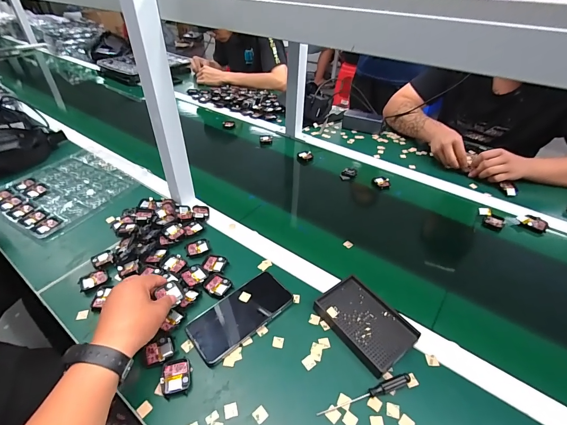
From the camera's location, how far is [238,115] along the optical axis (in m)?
1.093

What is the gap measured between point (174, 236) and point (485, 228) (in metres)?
0.661

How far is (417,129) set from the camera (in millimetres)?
931

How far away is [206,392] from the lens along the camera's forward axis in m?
0.404

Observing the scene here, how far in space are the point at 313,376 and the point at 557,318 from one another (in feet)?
2.339

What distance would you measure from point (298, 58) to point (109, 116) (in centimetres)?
177.1

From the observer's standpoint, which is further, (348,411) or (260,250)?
(260,250)

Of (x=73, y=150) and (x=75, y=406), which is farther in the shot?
(x=73, y=150)

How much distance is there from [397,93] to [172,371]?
1.055m

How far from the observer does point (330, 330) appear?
47.3cm

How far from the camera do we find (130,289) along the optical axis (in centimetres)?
40.2

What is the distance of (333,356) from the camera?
0.444 metres

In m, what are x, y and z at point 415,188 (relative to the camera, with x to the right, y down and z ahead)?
(0.320, -0.058, 0.747)

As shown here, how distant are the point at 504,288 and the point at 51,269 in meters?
1.103

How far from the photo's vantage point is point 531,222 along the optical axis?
67.5cm

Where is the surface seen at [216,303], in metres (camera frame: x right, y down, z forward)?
(-0.110, 0.149, 0.497)

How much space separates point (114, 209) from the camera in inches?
26.44

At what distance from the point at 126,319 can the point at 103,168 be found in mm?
579

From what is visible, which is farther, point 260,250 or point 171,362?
point 260,250

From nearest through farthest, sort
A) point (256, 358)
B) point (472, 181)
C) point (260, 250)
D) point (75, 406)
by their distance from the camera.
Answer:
point (75, 406)
point (256, 358)
point (260, 250)
point (472, 181)

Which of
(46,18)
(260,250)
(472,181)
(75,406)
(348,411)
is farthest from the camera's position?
(46,18)

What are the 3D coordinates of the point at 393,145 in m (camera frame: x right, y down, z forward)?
(0.343, -0.211, 0.955)

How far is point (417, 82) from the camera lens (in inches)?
40.23
